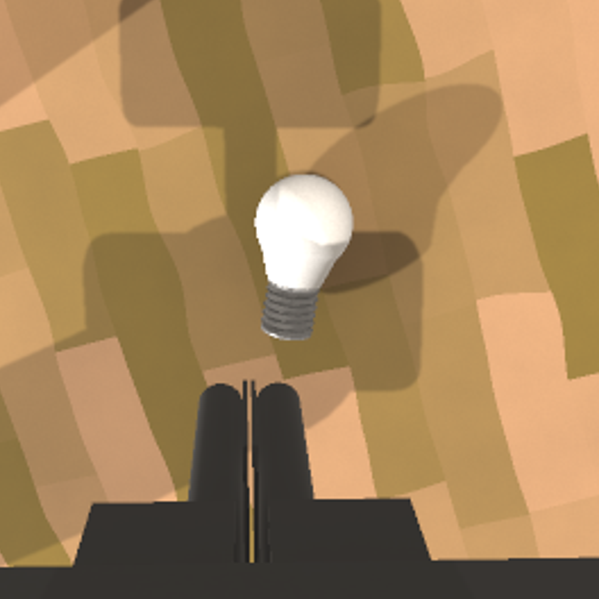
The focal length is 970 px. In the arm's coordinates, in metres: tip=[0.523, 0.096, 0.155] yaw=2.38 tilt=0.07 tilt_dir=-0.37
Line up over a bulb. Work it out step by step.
Bulb: pixel (300, 248)
Where the gripper would land: (275, 248)
Error right in the image ≈ 0.007 m
Error up in the image ≈ 0.001 m
Image right, in the arm's axes = (cos(yaw), sin(yaw)) = (cos(2.38), sin(2.38)) = (-0.724, 0.690)
Image up, in the arm's axes = (-sin(yaw), cos(yaw)) = (-0.690, -0.724)
Move = error right · image right + error up · image up = 0.007 · (-0.724, 0.690) + 0.001 · (-0.690, -0.724) = (-0.006, 0.004) m
Goal = tip + move = (0.523, 0.096) + (-0.006, 0.004) = (0.517, 0.100) m
Distance to move = √((-0.006)² + 0.004²) = 0.007 m
Already lined up (within 0.02 m)? 0.007 < 0.02, so yes
